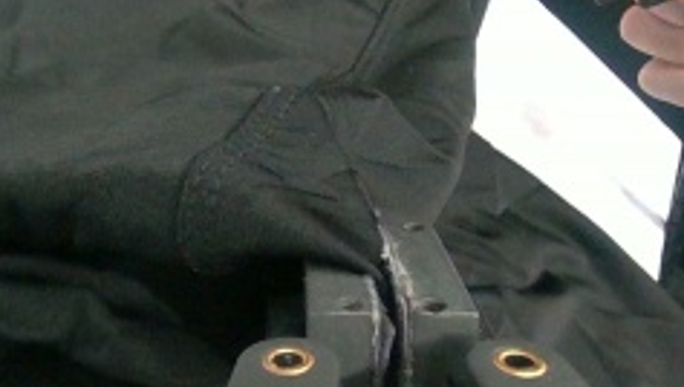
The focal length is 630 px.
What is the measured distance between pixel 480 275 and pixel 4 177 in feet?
0.524

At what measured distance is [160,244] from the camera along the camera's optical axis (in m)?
0.114

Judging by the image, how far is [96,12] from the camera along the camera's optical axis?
18.5 cm

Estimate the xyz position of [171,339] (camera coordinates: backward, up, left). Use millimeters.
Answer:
(-138, -33, 38)

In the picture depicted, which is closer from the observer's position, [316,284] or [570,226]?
[316,284]

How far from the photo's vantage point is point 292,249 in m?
0.109

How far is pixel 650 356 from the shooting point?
261 mm

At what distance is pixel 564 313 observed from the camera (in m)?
0.242

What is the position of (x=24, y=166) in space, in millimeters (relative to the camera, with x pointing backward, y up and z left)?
(-121, 5, 63)

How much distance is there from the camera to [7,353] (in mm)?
114

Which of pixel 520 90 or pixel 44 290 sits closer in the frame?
pixel 44 290

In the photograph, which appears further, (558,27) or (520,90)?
(558,27)

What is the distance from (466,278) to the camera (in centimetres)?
21.8

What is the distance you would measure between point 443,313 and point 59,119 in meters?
0.117

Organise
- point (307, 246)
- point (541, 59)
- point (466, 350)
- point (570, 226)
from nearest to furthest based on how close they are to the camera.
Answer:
1. point (466, 350)
2. point (307, 246)
3. point (570, 226)
4. point (541, 59)

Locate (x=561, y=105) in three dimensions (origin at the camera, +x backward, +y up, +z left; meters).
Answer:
(-0.351, 0.048, -0.119)

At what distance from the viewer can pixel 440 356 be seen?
82 mm

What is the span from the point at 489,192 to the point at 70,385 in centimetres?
18.3

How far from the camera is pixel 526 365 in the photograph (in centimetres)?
7.5

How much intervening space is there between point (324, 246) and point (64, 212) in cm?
5.3

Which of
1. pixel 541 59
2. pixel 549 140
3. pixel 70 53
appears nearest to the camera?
pixel 70 53

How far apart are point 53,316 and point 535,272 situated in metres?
0.182
